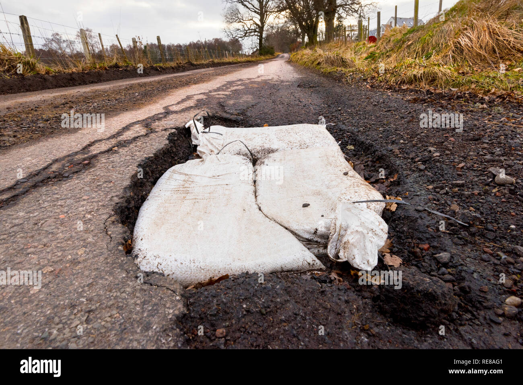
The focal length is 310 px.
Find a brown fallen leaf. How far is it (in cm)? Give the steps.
Pixel: (208, 282)
Opposite edges: (186, 288), (228, 276)
Apparent size = √((228 − 186)² + (288 − 276)²) = 44 px
Real size ≈ 9.1 cm
Depth = focal length × real size / apparent size = 310 × 9.1 / 44 = 64.1 cm
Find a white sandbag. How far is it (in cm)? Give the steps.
Pixel: (211, 226)
Opposite edges: (141, 208), (321, 263)
Apparent size = √((321 − 141)² + (263 − 208)²) = 188 px
Real size ≈ 44.5 cm
Depth = focal length × real size / apparent size = 310 × 44.5 / 188 = 73.4 cm
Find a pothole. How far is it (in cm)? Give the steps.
Pixel: (295, 285)
Opposite edges: (118, 214), (444, 314)
Apparent size = √((444 − 118)² + (314 − 214)²) = 341 px
Real size ≈ 65.1 cm
Depth = focal length × real size / apparent size = 310 × 65.1 / 341 = 59.2 cm
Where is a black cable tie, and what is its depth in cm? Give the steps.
Pixel: (242, 143)
Opposite edges: (225, 144), (254, 155)
Apparent size = √((254 − 225)² + (155 − 144)²) = 31 px
Real size ≈ 10.5 cm
Depth = focal length × real size / apparent size = 310 × 10.5 / 31 = 105.0 cm
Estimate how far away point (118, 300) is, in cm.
56.2
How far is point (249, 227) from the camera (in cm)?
74.7
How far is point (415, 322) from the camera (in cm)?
58.3
